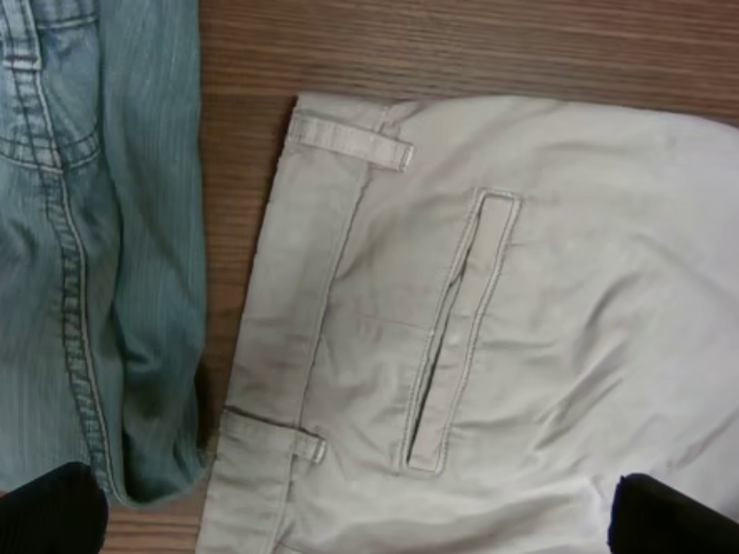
<question>If a spotlight crossed the photo starting at the right edge, would it light the khaki shorts at pixel (568, 292) after or before lighting the centre?</question>
<answer>Before</answer>
<question>Say someone nudges the denim at pixel (12, 219) straight toward the middle of the picture. Would it slide right or left?</question>
<answer>Right</answer>
